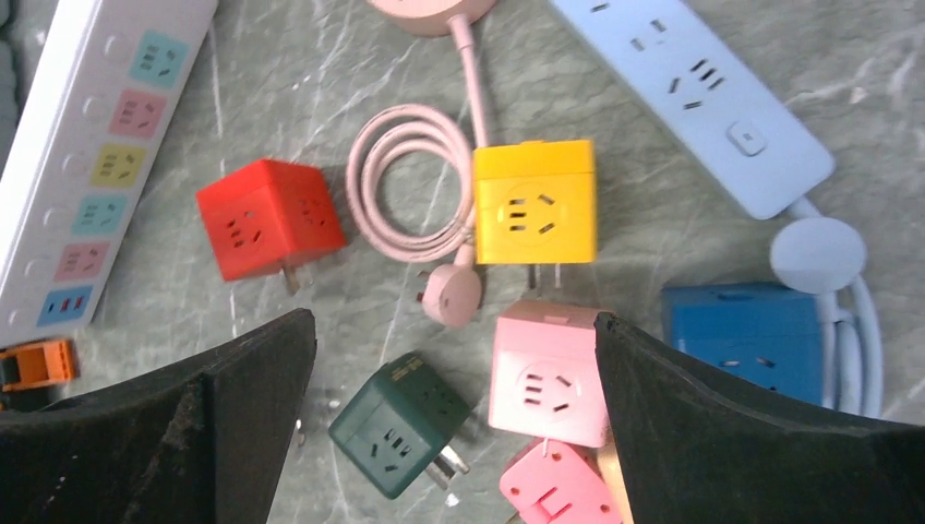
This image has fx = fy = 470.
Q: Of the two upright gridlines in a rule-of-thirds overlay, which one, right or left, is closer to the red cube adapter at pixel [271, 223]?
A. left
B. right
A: A
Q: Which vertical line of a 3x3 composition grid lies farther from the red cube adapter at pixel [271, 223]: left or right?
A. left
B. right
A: B
